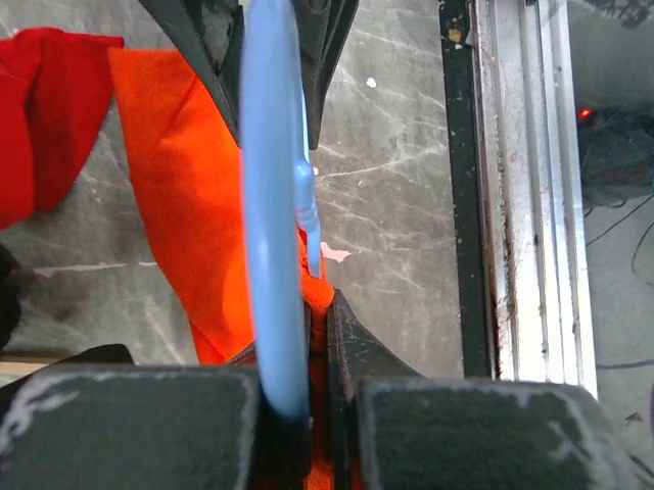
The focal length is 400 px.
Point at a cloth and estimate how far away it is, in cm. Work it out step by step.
Location: (55, 79)
Edge pixels: (61, 31), (61, 200)
Size in the image = 200 − 31 = 169 px
Physical size ≈ 17.3 cm
Depth = focal length × physical size / size in the image = 400 × 17.3 / 169 = 40.9 cm
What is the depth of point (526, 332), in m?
0.38
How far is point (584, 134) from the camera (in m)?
0.39
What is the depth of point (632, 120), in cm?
39.5
